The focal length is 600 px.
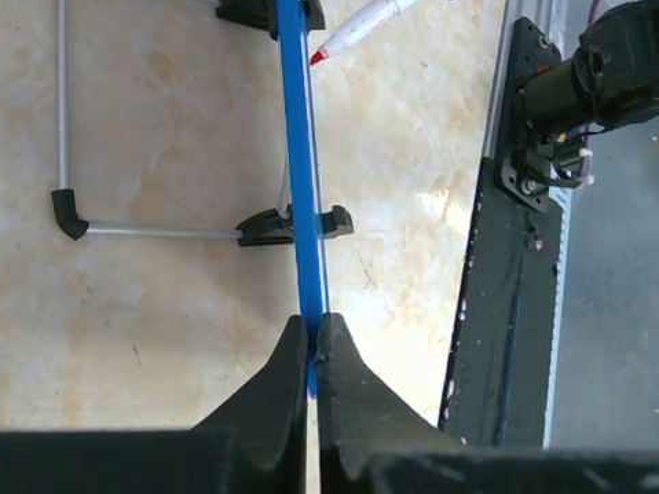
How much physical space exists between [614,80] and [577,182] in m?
0.14

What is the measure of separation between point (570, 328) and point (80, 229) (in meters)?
0.45

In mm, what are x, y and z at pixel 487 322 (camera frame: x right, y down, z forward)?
(128, 62, 486)

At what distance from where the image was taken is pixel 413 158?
0.47 meters

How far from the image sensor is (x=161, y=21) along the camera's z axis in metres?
0.35

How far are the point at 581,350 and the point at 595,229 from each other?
13.6cm

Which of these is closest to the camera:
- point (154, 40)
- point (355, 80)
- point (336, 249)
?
point (154, 40)

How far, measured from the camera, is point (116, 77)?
327 mm

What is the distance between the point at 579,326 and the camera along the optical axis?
56.7 centimetres

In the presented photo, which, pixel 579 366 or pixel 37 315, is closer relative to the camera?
pixel 37 315

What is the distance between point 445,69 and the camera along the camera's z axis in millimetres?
519

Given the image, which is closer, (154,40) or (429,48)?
(154,40)

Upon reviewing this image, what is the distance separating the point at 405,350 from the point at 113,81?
260mm

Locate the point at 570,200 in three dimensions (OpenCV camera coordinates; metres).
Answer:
(0.242, -0.047, 0.604)

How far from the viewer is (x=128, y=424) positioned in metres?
0.29

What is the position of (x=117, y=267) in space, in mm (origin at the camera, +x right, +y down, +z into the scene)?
(-111, 11, 307)

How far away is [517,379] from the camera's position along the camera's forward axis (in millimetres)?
493

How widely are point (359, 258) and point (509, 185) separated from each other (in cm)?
18.9

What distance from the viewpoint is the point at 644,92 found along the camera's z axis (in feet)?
1.53

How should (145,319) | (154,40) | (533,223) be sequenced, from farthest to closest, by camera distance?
(533,223), (154,40), (145,319)

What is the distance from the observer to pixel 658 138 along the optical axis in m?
0.77

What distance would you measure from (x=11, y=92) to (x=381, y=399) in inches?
10.90

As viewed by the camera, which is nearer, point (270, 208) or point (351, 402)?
point (351, 402)
